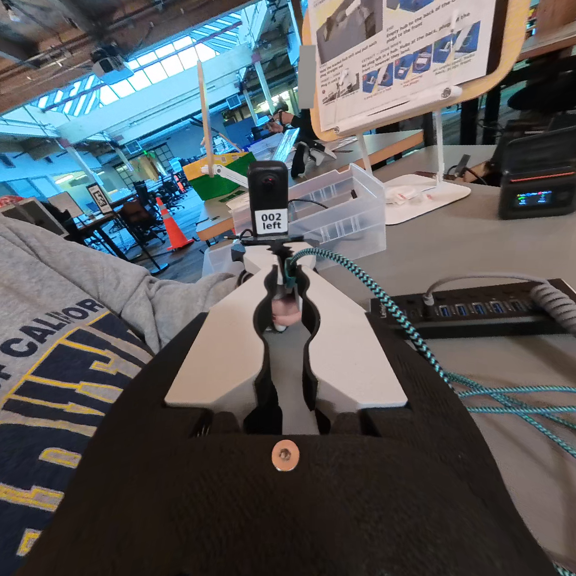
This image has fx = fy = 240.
Q1. what depth is the screen @ 534,198 at
[a] 45 in [b] 23 in [c] 6 in [d] 12 in
A1. d

Q2. So how far is the screen @ 534,198 from the black hub @ 467,311?
[a] 9 in [b] 16 in
A2. a

Q3. How far away does the stand @ 405,62 sit from the point where this was shot?
[a] 41 in [b] 68 in [c] 15 in [d] 25 in
A3. c

Q4. In this picture, how far from the camera is the black hub @ 467,311?
[a] 9 in [b] 14 in
A4. a

Q5. Give an estimate of the distance between the stand @ 405,62 and the spot at 527,50.
[a] 354 in [b] 67 in [c] 117 in [d] 204 in
A5. b

Q6. Distance from camera: which is greater, the spot at 515,285 or the spot at 71,231?
[a] the spot at 71,231 [b] the spot at 515,285
A6. a

Q7. Find the distance between the spot at 321,430 and the camera.
[a] 8 in [b] 17 in
A7. a

